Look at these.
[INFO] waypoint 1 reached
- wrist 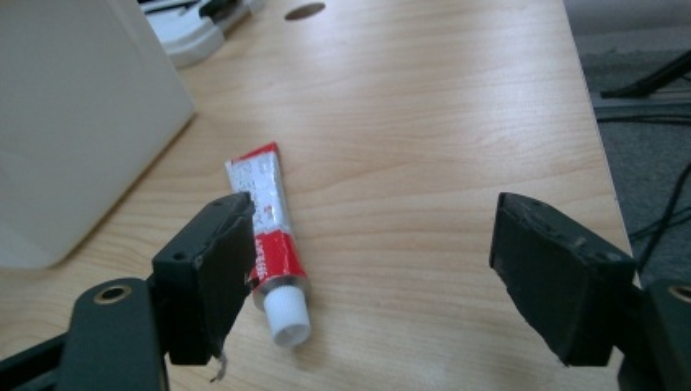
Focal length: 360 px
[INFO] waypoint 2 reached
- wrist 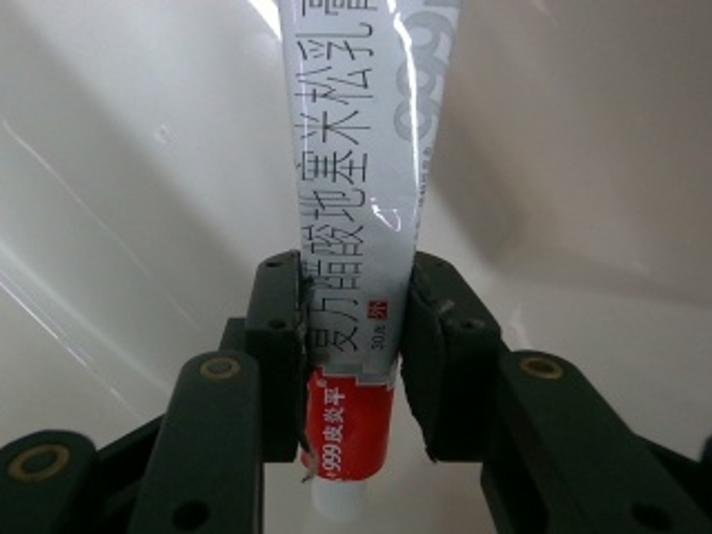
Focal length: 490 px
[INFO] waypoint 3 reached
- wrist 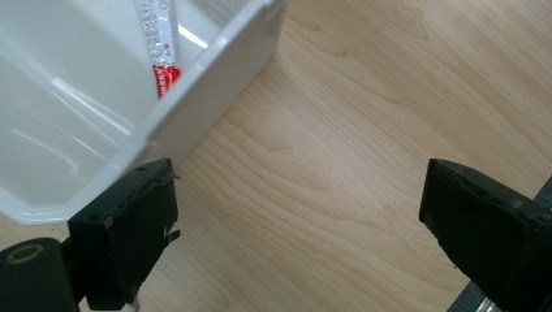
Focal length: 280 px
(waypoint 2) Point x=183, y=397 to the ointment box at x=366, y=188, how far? 46 millimetres
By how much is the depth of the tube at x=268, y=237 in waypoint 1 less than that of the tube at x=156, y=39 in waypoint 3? 86 millimetres
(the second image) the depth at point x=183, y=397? 62 millimetres
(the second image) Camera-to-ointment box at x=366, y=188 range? 85 millimetres
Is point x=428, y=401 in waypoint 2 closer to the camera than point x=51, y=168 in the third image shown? Yep
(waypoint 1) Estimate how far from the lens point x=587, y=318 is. 65 millimetres
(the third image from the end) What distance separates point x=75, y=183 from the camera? 193 millimetres
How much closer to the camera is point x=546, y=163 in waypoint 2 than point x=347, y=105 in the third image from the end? 80 millimetres
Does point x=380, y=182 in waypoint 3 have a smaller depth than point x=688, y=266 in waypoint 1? Yep
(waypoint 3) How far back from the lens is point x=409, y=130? 249 millimetres
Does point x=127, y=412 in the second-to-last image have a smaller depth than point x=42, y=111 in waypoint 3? Yep
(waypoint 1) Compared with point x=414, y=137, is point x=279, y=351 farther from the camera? Nope
